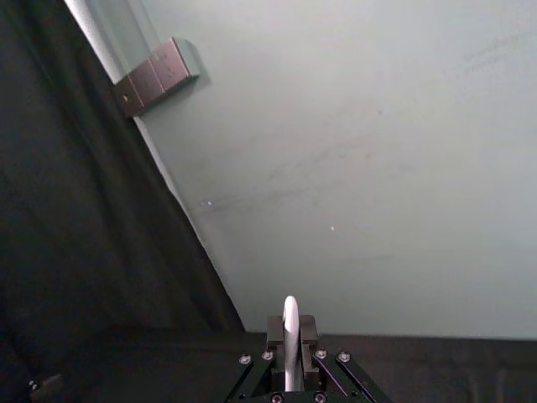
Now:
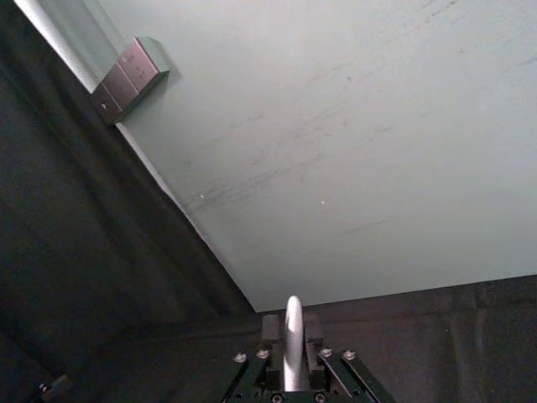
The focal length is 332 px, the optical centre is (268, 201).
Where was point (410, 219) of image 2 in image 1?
[417, 258]
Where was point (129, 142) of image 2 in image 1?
[144, 137]
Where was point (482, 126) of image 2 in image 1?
[503, 180]
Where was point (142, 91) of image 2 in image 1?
[168, 91]
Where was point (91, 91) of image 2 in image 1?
[114, 82]
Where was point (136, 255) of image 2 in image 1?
[132, 252]
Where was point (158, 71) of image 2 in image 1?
[188, 74]
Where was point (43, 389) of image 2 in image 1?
[32, 387]
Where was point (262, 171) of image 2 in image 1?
[275, 188]
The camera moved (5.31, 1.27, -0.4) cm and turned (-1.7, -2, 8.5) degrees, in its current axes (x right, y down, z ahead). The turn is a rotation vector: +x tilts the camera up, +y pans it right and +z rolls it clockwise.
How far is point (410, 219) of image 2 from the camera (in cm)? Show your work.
In image 1: (417, 258)
Lens distortion: small
Corrected for the turn = (417, 258) rotated by (1.7, 2, -8.5) degrees = (437, 225)
Disparity in x = 437 - 410 = 27 px
Pixels from centre = 437 - 268 = 169 px
Depth = (focal length * move right - pixels from centre * move ahead) / disparity = (332 * 5.31 - 169 * (-0.4)) / 27 = (1762.92 - (-67.6)) / 27 = 1830.52 / 27 = 67.8 cm
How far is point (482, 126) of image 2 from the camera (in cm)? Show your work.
In image 1: (503, 180)
Lens distortion: small
Corrected for the turn = (503, 180) rotated by (1.7, 2, -8.5) degrees = (515, 133)
Disparity in x = 515 - 482 = 33 px
Pixels from centre = 515 - 268 = 247 px
Depth = (focal length * move right - pixels from centre * move ahead) / disparity = (332 * 5.31 - 247 * (-0.4)) / 33 = (1762.92 - (-98.8)) / 33 = 1861.72 / 33 = 56.4 cm
